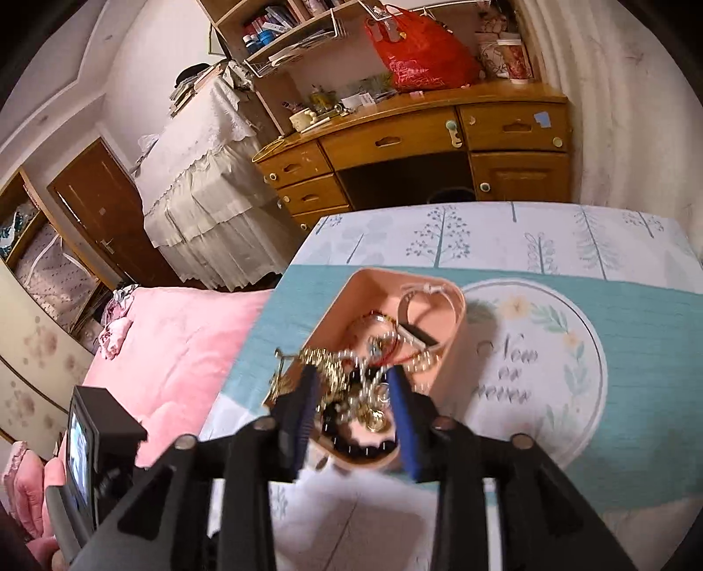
Taking depth into account, the white covered stand near [198, 185] and the surface at [326, 306] are 125.2 centimeters apart.
Looking through the camera, the tray near [453, 352] is about 20.3 centimeters away.
As for the white covered stand near [198, 185] and the surface at [172, 250], the farther away is the surface at [172, 250].
